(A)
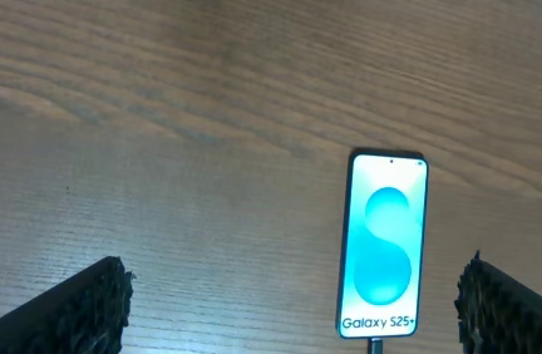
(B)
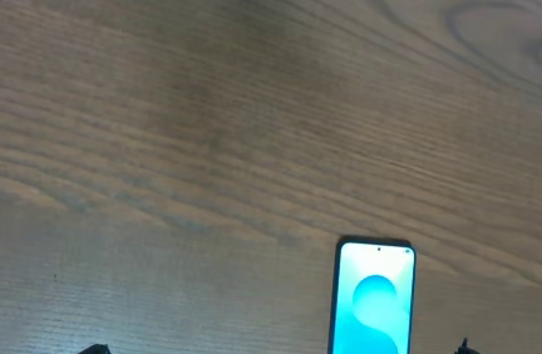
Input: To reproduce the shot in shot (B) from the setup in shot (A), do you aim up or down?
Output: up
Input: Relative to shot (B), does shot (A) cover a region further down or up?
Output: down
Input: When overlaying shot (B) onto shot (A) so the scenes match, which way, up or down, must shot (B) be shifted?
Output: up
